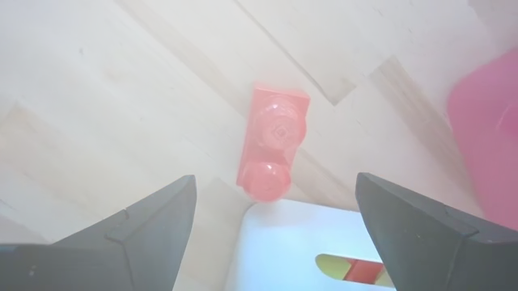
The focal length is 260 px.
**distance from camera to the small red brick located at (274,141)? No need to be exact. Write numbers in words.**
Fourteen centimetres.

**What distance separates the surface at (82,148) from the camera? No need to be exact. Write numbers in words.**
Seventeen centimetres.

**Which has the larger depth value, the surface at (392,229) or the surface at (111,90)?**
The surface at (111,90).

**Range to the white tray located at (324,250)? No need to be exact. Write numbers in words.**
Fourteen centimetres.

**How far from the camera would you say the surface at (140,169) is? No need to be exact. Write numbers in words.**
Eighteen centimetres.

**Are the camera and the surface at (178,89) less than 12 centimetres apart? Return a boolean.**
False

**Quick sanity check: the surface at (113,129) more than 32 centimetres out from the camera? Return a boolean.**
False

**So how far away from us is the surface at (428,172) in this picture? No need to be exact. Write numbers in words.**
Eighteen centimetres.

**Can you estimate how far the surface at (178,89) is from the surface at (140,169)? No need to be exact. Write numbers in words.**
Six centimetres.

